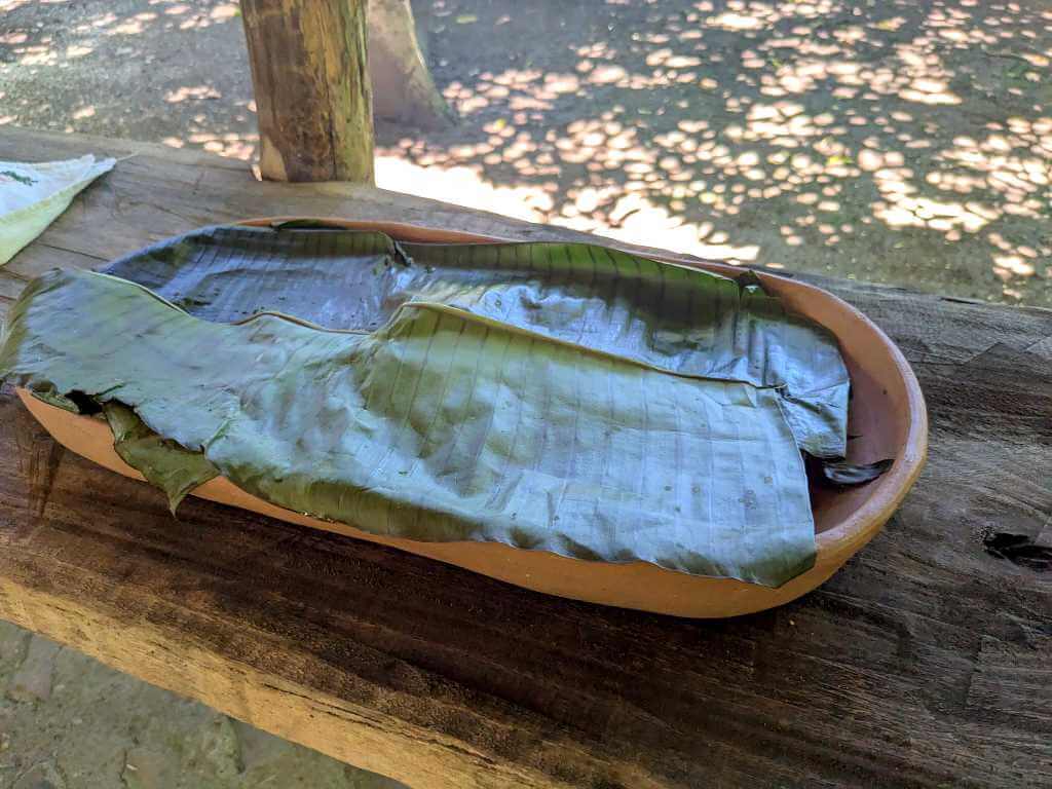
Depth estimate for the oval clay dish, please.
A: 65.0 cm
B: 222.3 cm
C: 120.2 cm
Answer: A
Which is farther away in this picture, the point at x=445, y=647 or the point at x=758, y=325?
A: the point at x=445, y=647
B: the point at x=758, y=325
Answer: B
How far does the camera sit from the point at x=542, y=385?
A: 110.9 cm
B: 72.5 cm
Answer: B
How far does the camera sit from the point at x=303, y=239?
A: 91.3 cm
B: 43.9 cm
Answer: A
